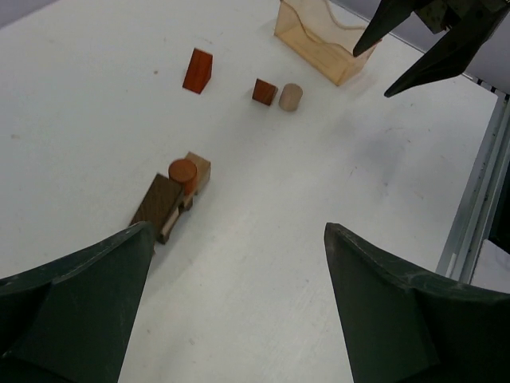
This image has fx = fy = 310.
Prompt: Does reaching the dark brown block at (199, 72) mean moving the hand left or right?
Response: left

Prompt: How far forward is the tan cylinder at (291, 96), measured from the fingertips along where the gripper points? I need it in m.
Response: 0.318

Prompt: How far must I push the gripper forward so the fingertips line up with the dark brown block at (199, 72)? I need it in m.
Response: 0.344

Prompt: Looking at the gripper, is the tan cylinder at (291, 96) off to its left or its right?
Response: right

